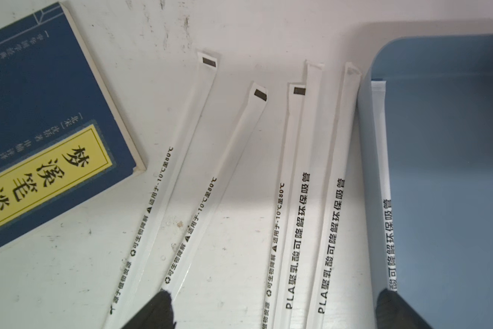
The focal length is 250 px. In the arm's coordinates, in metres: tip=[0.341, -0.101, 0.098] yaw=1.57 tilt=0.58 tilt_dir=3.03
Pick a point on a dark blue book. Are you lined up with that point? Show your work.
Dark blue book: pixel (15, 134)
Where the gripper would land: (273, 249)
Offset right in the picture ≈ -0.175 m
Offset up in the picture ≈ 0.075 m
Picture right, in the arm's axes = (cos(yaw), sin(yaw)) = (cos(1.57), sin(1.57)) = (0.001, 1.000)
Picture up, in the arm's axes = (-sin(yaw), cos(yaw)) = (-1.000, 0.001)
Move = offset right × picture right + offset up × picture up = -0.175 × (0.001, 1.000) + 0.075 × (-1.000, 0.001) = (-0.075, -0.175) m
Target = tip + move = (0.341, -0.101) + (-0.075, -0.175) = (0.266, -0.276) m
Distance to move = √((-0.075)² + (-0.175)²) = 0.190 m
Lined up (within 0.02 m)? 0.190 ≥ 0.02, so no
